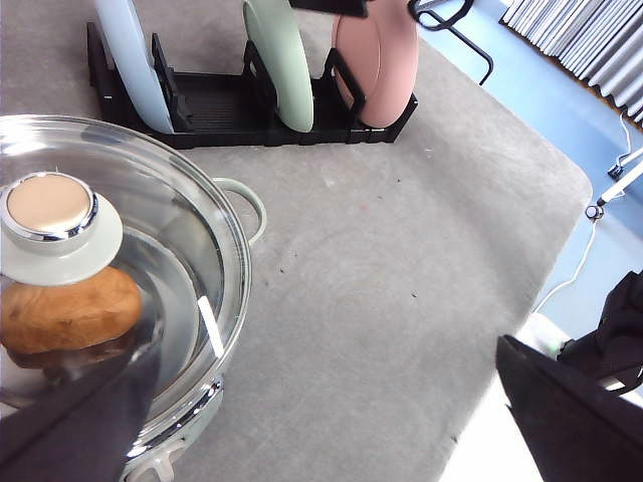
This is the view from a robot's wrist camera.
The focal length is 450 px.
[request] 240 mm — is the potato at (x=64, y=312) closer than that to the camera? Reply YES or NO.
[reply] NO
[request] If I'm looking through this camera, how far away is the green plate at (x=280, y=61)?
[reply] 482 mm
[request] Report the depth value at the pink plate at (x=376, y=54).
[reply] 562 mm
[request] Judging from the image, how far is the potato at (x=64, y=312) from the green plate at (x=280, y=61)?
[reply] 319 mm
[request] Does the spot at (x=261, y=64) fall at a range of less than 800 mm from the camera? Reply YES or NO.
[reply] YES
